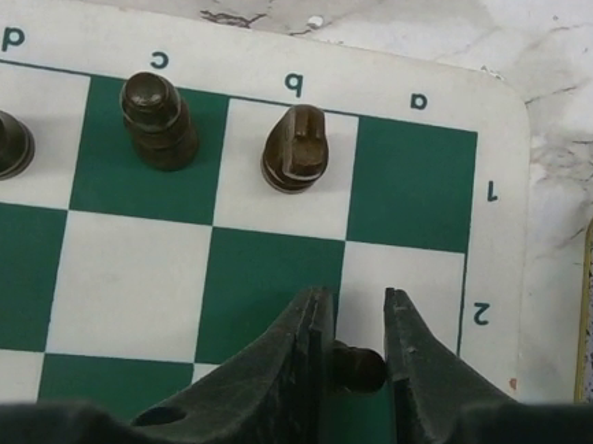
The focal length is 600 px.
| the board seen at (74,281) left/right of gripper | Left. |
| the dark brown pawn seen at (155,113) depth value | 5 in. |
